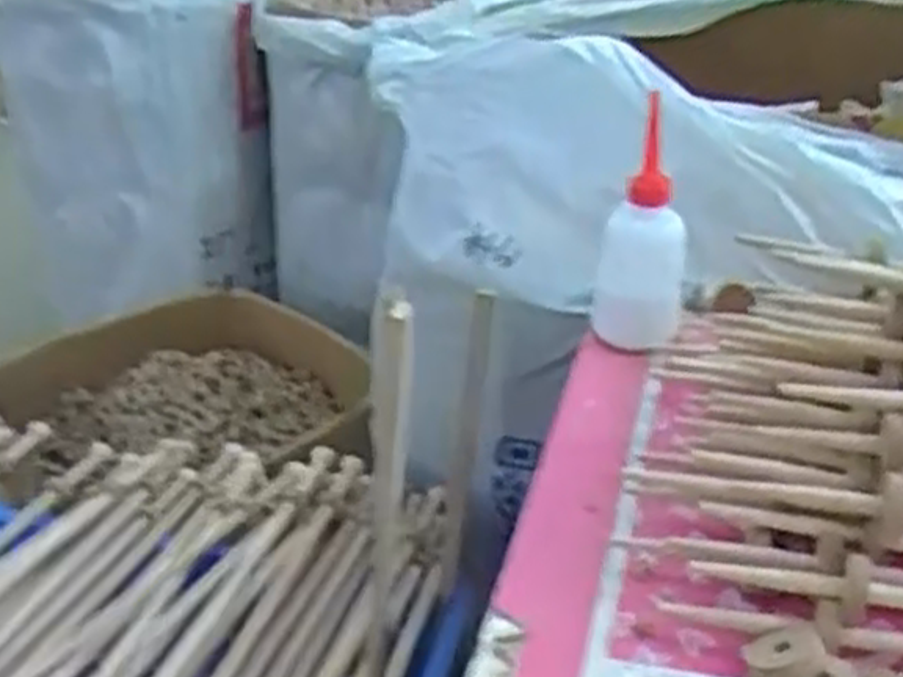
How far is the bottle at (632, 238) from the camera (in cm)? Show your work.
Opposite edges: (658, 91), (616, 348)
Actual span ≈ 17.8 cm
Span in pixels = √((658 − 616)² + (348 − 91)²) = 260 px
Focal length ≈ 1170 px
Depth = focal length × actual span ÷ span in pixels = 1170 × 17.8 ÷ 260 = 80.1 cm
